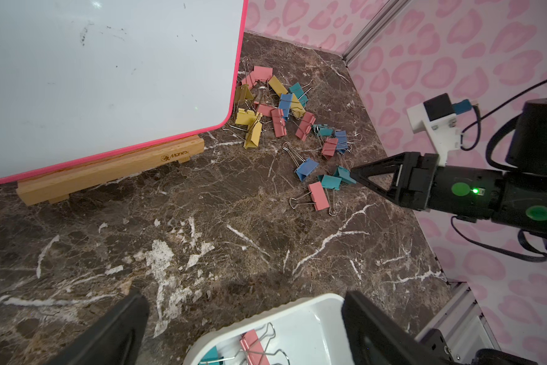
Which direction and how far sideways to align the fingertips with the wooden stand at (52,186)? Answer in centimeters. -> left by 18.6
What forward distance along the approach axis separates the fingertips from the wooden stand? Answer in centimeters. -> 11.4
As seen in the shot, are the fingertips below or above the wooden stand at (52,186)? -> below
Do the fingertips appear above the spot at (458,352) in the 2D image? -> yes
